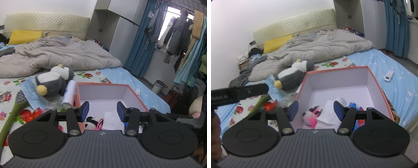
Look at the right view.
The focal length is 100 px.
Range to the small plush at (311, 116)?
(A) 33.2 cm
(B) 55.7 cm
(C) 157.1 cm
(D) 93.6 cm
Answer: A
please estimate depth for point (336, 37)
(A) 59.6 cm
(B) 194.7 cm
(C) 107.7 cm
Answer: C
Am I right that point (289, 87) is closer to the camera than the white cloth at (330, 116), or not?
(A) No
(B) Yes
Answer: A
Relative to the camera, is the box at (376, 83) farther off than point (301, 103)?
(A) Yes
(B) No
Answer: B
If you measured straight from the box at (376, 83) to the white cloth at (330, 116) with a ruler, what would you get?
(A) 7.5 cm
(B) 21.0 cm
(C) 12.5 cm
Answer: B
